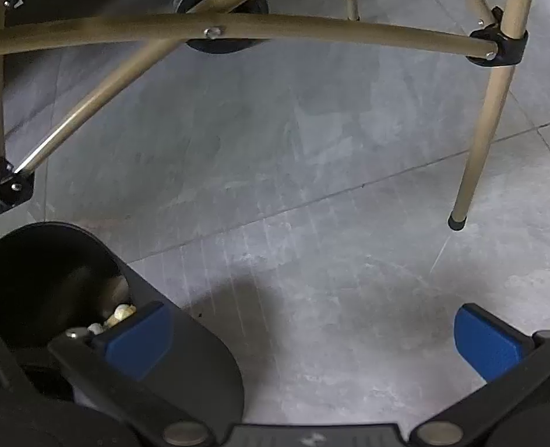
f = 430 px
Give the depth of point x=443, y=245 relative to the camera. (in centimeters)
52.8

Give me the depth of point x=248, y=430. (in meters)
0.058

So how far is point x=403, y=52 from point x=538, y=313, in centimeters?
48.0

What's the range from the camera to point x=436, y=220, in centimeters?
54.5

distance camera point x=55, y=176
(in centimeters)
71.2

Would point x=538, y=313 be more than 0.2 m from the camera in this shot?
yep

